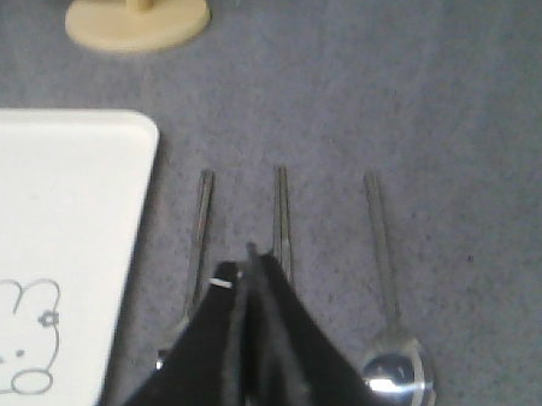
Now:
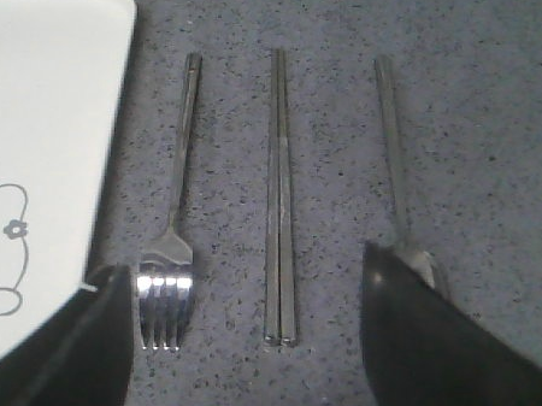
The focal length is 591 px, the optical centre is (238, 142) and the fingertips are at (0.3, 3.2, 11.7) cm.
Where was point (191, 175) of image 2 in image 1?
[204, 272]
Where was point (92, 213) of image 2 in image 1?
[116, 305]
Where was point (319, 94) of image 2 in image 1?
[317, 204]
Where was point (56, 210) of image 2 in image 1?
[84, 302]
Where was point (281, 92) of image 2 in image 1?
[283, 201]
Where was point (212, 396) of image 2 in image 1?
out of view
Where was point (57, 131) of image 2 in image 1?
[87, 235]
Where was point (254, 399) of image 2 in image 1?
out of view
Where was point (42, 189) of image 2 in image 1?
[73, 284]
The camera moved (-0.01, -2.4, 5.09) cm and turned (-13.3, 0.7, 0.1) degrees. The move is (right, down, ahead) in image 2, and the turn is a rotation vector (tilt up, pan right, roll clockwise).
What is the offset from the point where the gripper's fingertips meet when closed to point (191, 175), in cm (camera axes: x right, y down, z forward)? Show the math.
Same point in image 1: (204, 272)
Lens distortion: small
Corrected for the turn = (204, 272) rotated by (13.3, -0.7, -0.1) degrees = (198, 133)
Parallax in y = 133 - 175 = -42 px
Pixels from centre = 133 - 142 = -9 px
Depth = (focal length × move down - pixels from centre × move ahead) / parallax = (591 × (-2.4) - (-9) × 5.09) / (-42) = (-1418.4 - (-45.81)) / (-42) = -1372.59 / (-42) = 32.7 cm
Right of the camera = (x - centre x) × depth / focal length = (191 - 238) × 32.7 / 591 = -2.6 cm
Down from the camera = (y - centre y) × depth / focal length = (175 - 142) × 32.7 / 591 = 1.8 cm
Offset = (right, down, depth) - fingertips = (-2.6, 1.8, 32.7) - (0.3, 3.2, 11.7) = (-2.9, -1.4, 21.0) cm
Would closing now pinch that exact spot? no
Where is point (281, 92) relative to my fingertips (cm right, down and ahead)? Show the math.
Same point in image 1: (283, 201)
Lens distortion: small
Corrected for the turn = (283, 201) rotated by (13.3, -0.7, -0.1) degrees = (276, 63)
Parallax in y = 63 - 92 = -29 px
Pixels from centre = 63 - 142 = -79 px
Depth = (focal length × move down - pixels from centre × move ahead) / parallax = (591 × (-2.4) - (-79) × 5.09) / (-29) = (-1418.4 - (-402.11)) / (-29) = -1016.29 / (-29) = 35.0 cm
Right of the camera = (x - centre x) × depth / focal length = (281 - 238) × 35.0 / 591 = 2.5 cm
Down from the camera = (y - centre y) × depth / focal length = (92 - 142) × 35.0 / 591 = -3.0 cm
Offset = (right, down, depth) - fingertips = (2.5, -3.0, 35.0) - (0.3, 3.2, 11.7) = (2.2, -6.2, 23.3) cm
Would closing now pinch that exact spot? no
